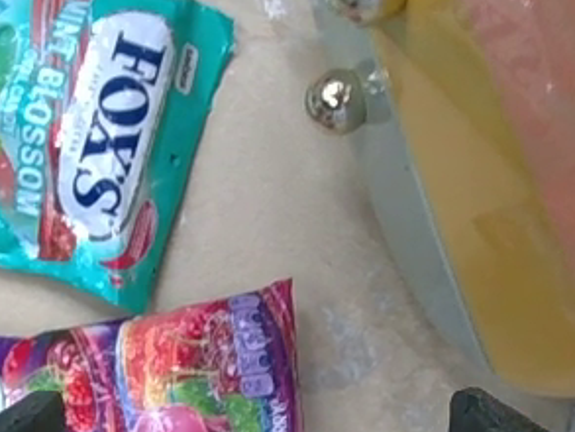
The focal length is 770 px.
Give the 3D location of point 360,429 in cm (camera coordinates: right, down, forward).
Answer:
(2.9, 8.6, 30.4)

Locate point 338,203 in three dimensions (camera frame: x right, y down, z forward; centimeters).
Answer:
(2.1, -0.5, 33.0)

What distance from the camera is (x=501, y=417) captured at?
12.3 centimetres

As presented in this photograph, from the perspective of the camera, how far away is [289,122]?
340mm

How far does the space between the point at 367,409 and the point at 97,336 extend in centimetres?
11.2

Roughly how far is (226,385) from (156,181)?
0.089m

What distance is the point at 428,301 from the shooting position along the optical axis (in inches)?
10.53

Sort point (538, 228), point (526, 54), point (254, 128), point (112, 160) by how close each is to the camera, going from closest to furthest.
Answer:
1. point (526, 54)
2. point (538, 228)
3. point (112, 160)
4. point (254, 128)

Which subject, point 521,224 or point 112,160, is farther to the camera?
point 112,160

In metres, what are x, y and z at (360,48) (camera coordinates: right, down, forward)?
(0.024, -0.055, 0.268)

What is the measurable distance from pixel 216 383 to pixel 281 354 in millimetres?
26

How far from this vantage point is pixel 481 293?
21.2cm

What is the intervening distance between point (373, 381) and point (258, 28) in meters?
0.162

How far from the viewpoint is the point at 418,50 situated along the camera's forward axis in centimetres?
20.5

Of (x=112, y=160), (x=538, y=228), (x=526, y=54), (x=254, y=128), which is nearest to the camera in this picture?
(x=526, y=54)

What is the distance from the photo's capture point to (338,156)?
0.336m

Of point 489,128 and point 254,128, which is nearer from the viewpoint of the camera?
point 489,128

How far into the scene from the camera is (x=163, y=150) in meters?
0.316

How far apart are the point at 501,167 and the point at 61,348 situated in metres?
0.176

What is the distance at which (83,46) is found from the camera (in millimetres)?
310

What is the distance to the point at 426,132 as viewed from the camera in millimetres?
216

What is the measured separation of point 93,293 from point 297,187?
3.81 inches

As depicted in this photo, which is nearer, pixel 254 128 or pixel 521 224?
pixel 521 224
